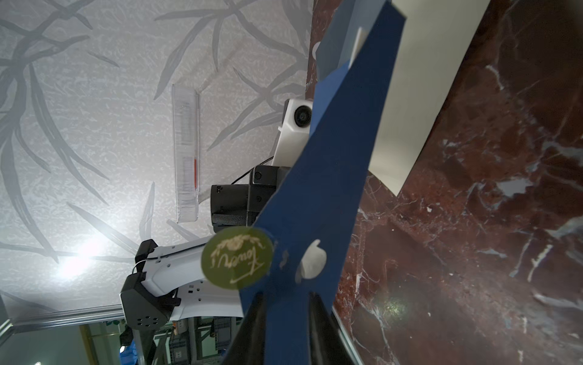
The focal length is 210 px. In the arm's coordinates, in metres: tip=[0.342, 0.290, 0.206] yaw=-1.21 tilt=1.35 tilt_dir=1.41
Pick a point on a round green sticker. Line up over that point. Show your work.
Round green sticker: at (237, 252)
Spot straight below the gripper: (562, 267)
Gap right in the picture ≈ 0.009 m, after correcting for the viewing angle (in raw pixels, the point is left of the landing spot)
Gap up in the picture ≈ 0.024 m
Picture right, in the arm's axes = (cos(yaw), sin(yaw)) = (cos(-1.21), sin(-1.21)) = (0.353, -0.936)
Picture up, in the arm's axes = (-sin(yaw), cos(yaw)) = (0.936, 0.353)
Move = gap right × picture right + gap up × picture up = 0.009 × (0.353, -0.936) + 0.024 × (0.936, 0.353) = (0.026, 0.000) m
Target = tip + move = (0.342, 0.290) + (0.026, 0.000) = (0.368, 0.290) m
Length of the move = √(0.026² + 0.000²) = 0.026 m
Lined up already (within 0.02 m)? 0.026 ≥ 0.02, so no
